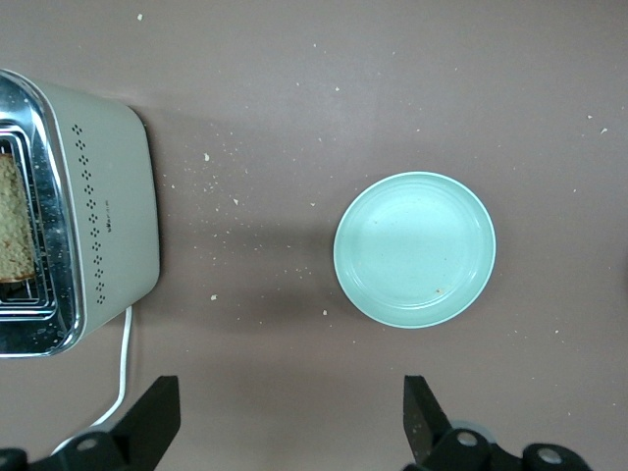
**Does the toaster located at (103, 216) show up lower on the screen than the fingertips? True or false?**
False.

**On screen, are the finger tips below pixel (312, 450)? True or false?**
False.

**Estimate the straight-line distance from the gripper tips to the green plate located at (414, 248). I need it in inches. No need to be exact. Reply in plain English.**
Right now, the green plate located at (414, 248) is 14 in from the gripper tips.

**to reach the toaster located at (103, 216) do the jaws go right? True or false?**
false

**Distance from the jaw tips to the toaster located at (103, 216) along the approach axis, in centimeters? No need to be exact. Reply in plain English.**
Moving straight along its axis, the tool tip reaches the level of the toaster located at (103, 216) after 21 cm.

